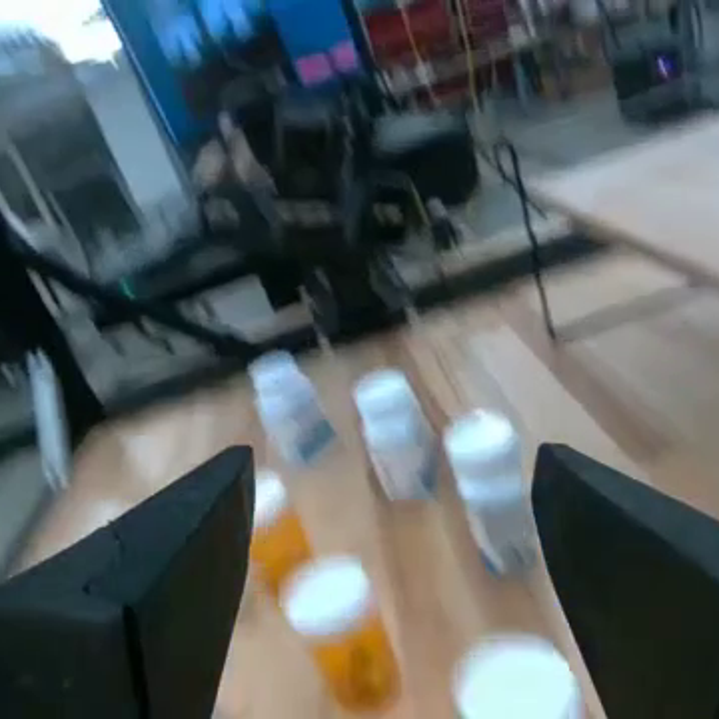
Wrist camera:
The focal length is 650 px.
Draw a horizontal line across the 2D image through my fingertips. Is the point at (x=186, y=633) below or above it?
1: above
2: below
2
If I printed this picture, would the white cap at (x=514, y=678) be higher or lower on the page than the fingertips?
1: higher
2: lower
2
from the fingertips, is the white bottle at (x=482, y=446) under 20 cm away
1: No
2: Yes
1
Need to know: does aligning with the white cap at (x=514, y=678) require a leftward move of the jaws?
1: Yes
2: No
2
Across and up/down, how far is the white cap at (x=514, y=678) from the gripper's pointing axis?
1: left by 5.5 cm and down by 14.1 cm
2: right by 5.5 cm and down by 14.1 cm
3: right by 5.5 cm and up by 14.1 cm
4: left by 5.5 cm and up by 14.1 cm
2
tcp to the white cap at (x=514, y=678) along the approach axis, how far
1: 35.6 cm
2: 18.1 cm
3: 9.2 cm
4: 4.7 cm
3
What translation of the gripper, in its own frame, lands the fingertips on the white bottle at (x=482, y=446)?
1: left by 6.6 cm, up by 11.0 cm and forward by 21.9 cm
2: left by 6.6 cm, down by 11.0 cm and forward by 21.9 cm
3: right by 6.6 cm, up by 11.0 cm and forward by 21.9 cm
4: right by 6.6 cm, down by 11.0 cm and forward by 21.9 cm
4
